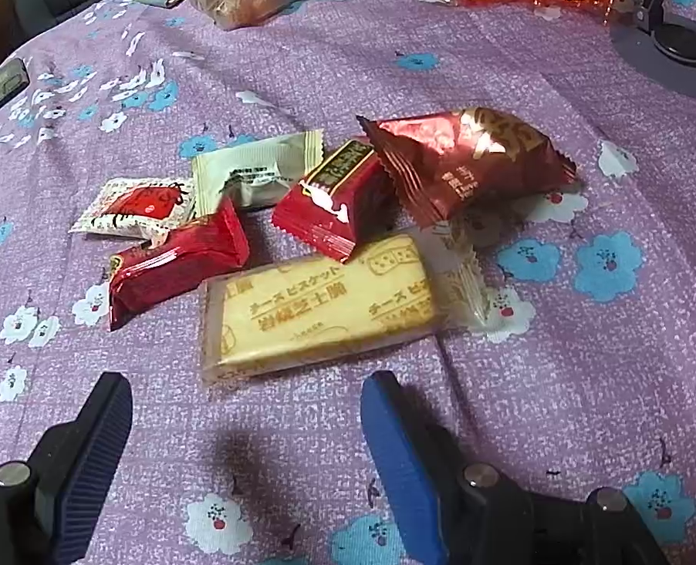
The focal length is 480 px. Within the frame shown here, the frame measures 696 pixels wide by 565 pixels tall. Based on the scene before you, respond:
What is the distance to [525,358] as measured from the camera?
0.124 m

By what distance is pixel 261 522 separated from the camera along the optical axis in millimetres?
116

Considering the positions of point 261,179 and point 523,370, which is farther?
point 261,179

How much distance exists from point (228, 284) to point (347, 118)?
0.314 feet

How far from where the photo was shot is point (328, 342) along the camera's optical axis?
0.133 meters

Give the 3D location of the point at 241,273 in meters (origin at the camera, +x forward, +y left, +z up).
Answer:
(0.156, 0.036, 0.003)

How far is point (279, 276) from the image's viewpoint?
150mm

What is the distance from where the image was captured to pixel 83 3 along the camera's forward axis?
1165 mm

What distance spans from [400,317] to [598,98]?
0.135 metres

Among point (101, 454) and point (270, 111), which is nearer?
point (101, 454)

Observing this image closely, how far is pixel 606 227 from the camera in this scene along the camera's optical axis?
0.140 metres

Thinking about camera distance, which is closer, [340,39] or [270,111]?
[270,111]

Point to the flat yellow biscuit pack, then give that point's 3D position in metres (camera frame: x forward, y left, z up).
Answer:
[322, 314], at (0.138, 0.007, -0.009)

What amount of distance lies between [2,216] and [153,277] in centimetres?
18.0

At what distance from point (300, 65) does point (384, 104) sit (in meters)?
0.068

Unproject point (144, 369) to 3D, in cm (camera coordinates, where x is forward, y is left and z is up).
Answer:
(15.4, 7.0, -3.2)

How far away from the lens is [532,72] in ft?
0.617

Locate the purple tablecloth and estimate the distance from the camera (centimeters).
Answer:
(599, 422), 10.8 centimeters

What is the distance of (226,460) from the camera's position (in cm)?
12.9
